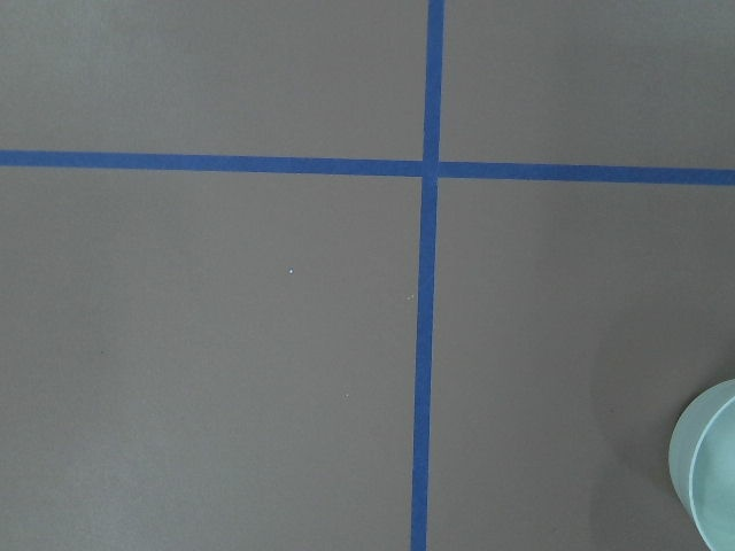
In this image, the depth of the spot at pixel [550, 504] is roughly 0.34 meters.
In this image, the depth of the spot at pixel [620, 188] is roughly 0.33 meters.
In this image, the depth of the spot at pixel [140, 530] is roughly 0.35 meters.
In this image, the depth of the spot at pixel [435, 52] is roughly 0.34 meters.
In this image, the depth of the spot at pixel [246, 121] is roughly 0.34 meters.
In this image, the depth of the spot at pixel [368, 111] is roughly 0.34 meters.
